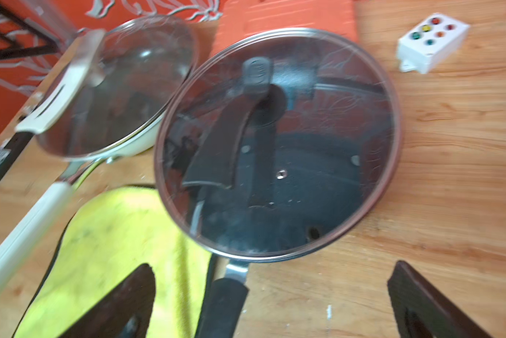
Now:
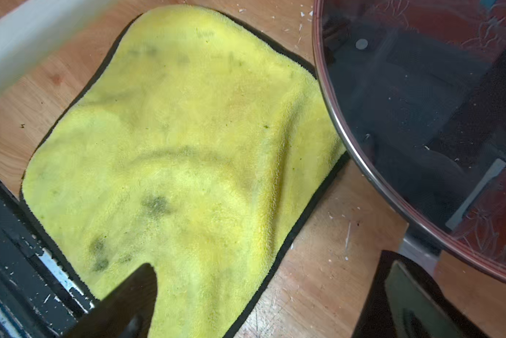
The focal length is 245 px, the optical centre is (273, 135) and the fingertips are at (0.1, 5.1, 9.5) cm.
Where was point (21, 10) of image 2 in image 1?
out of view
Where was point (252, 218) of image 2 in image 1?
[169, 317]
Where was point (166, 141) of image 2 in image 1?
[103, 293]
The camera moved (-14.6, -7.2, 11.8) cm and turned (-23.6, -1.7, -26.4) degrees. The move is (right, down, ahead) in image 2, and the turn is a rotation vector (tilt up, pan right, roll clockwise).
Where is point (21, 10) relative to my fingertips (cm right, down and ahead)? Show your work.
In image 1: out of view, so can't triangulate
Estimated depth ≈ 17.0 cm
Right of the camera ≈ -17.6 cm
Down from the camera ≈ -8.1 cm
From the fingertips = (right, down, depth) - fingertips = (-17.6, -8.1, 17.0) - (0.1, 5.1, 9.5) = (-17.7, -13.2, 7.5) cm
Between the fingers? no
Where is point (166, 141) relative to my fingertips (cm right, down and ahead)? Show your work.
In image 1: (103, 293)
Lens distortion: small
With the camera's turn undone = (103, 293) rotated by (23.6, 1.7, 26.4) degrees = (104, 101)
Parallax in x = 104 - 166 = -62 px
Pixels from centre = 104 - 273 = -169 px
Depth = (focal length * move right - pixels from centre * move ahead) / parallax = (245 * (-14.6) - (-169) * 11.8) / (-62) = (-3577 - (-1994.2)) / (-62) = -1582.8 / (-62) = 25.5 cm
Right of the camera = (x - centre x) * depth / focal length = (166 - 273) * 25.5 / 245 = -11.1 cm
Down from the camera = (y - centre y) * depth / focal length = (141 - 135) * 25.5 / 245 = 0.6 cm
From the fingertips = (right, down, depth) - fingertips = (-11.1, 0.6, 25.5) - (0.1, 5.1, 9.5) = (-11.2, -4.5, 16.0) cm
Between the fingers? no
